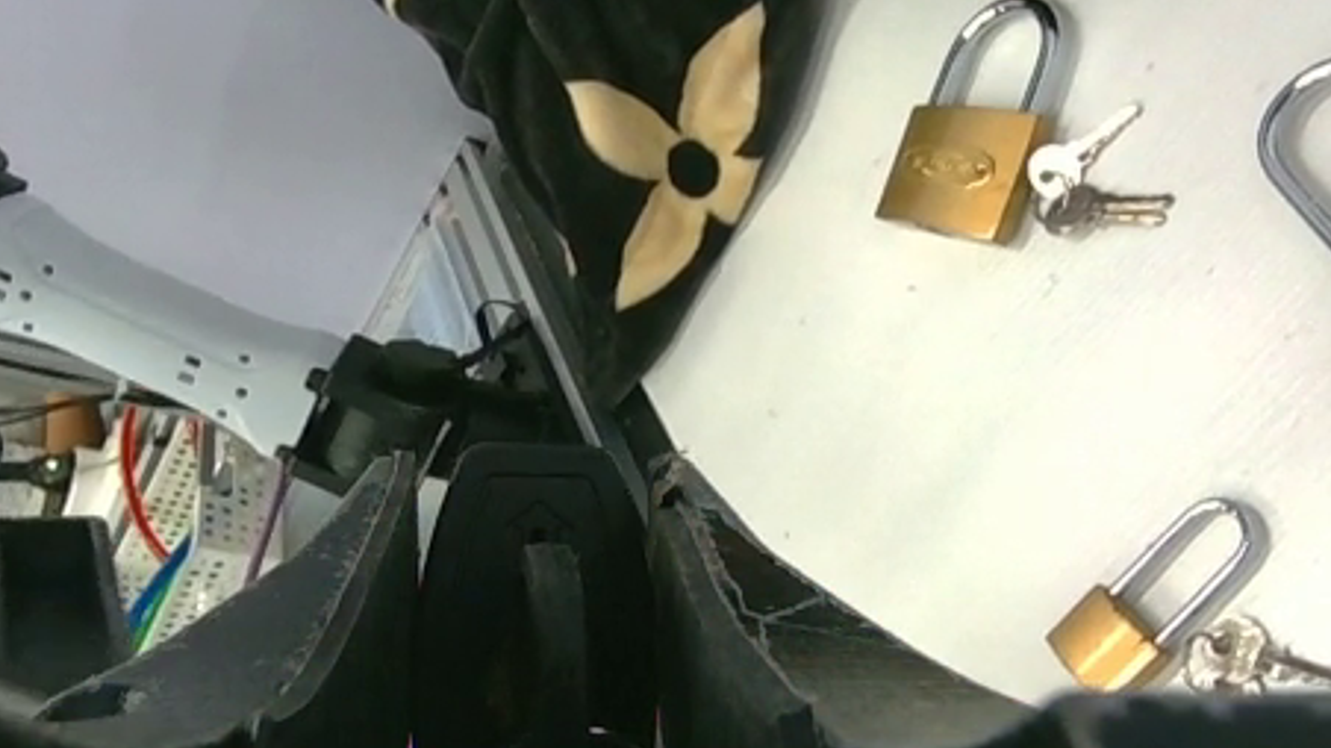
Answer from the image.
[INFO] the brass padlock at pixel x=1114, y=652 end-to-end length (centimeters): 7
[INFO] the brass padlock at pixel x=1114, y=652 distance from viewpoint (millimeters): 355
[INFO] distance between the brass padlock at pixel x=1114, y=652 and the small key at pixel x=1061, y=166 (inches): 7
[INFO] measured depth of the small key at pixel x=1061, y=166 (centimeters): 42
